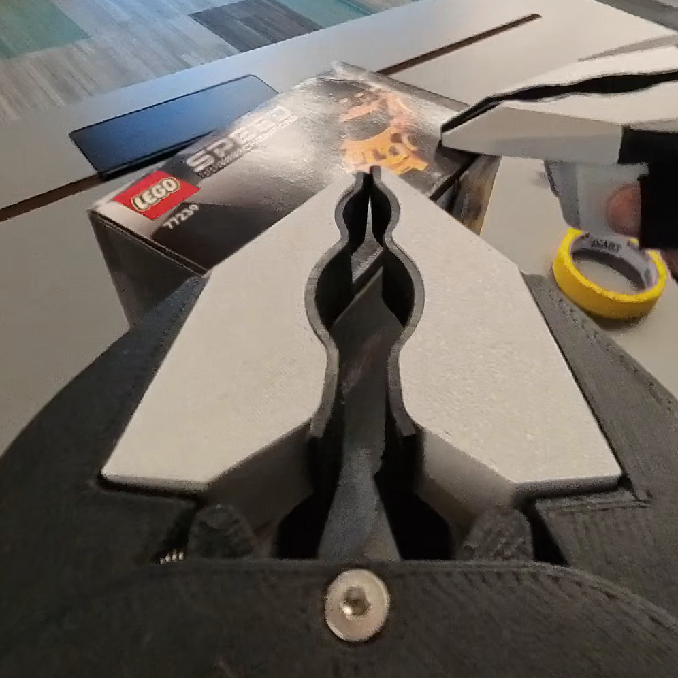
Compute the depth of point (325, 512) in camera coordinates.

26 cm.

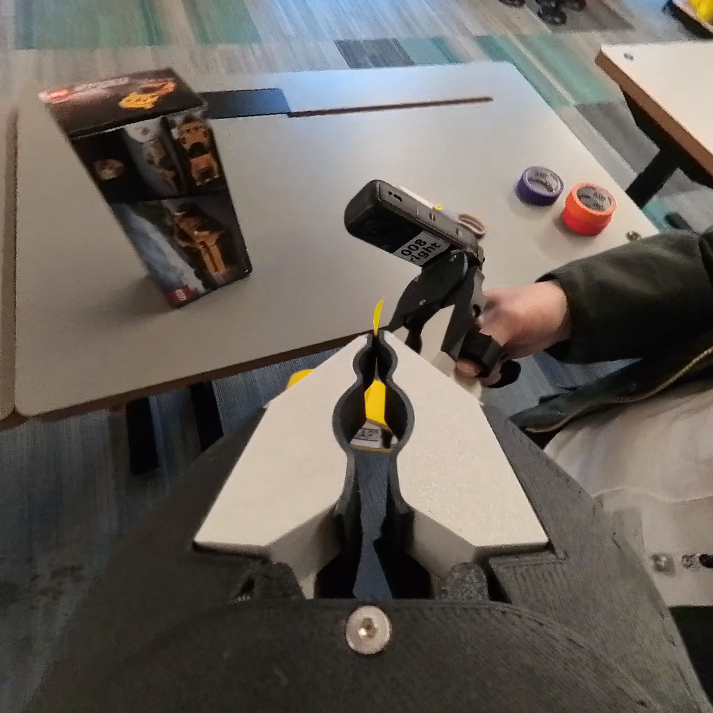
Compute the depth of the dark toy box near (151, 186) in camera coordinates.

46 cm.

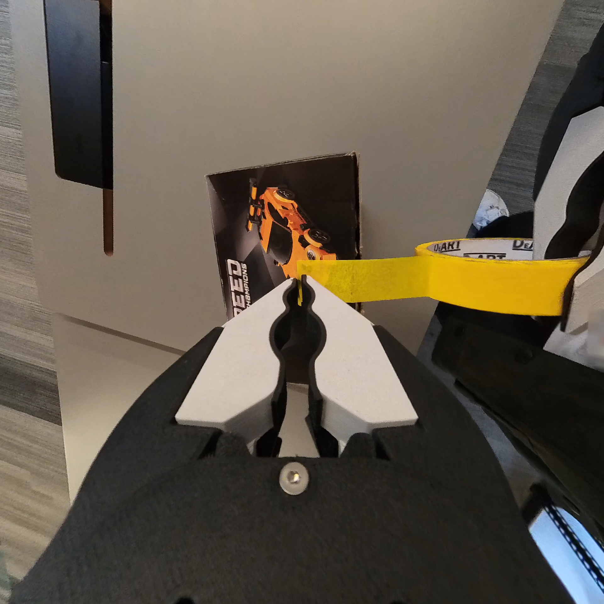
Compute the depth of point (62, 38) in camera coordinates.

39 cm.

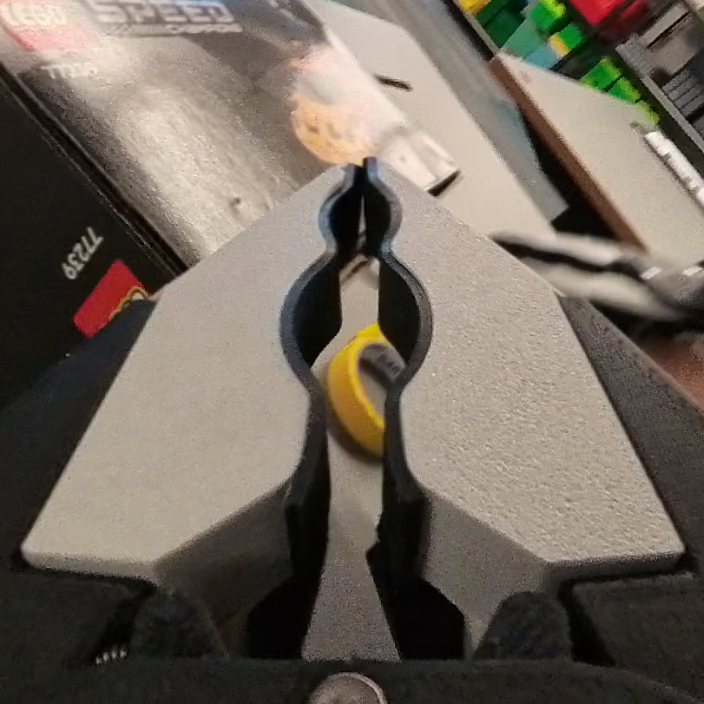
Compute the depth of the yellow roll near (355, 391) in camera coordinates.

53 cm.

